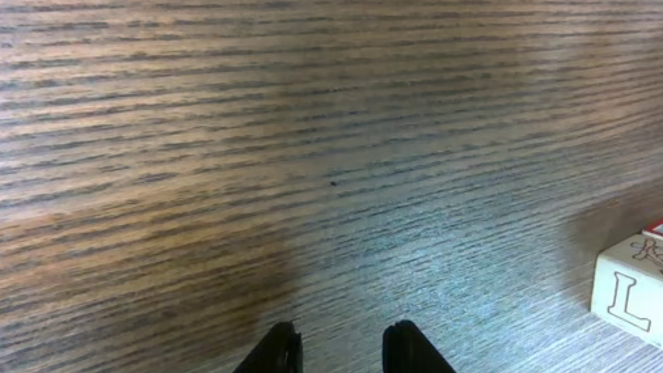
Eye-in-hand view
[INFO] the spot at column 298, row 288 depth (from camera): 10 centimetres
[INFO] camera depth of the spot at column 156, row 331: 9 centimetres
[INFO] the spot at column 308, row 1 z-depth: 9 centimetres
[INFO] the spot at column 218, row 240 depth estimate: 9 centimetres
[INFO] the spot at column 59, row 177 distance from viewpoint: 8 centimetres
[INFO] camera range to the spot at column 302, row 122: 9 centimetres
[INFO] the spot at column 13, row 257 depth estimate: 8 centimetres
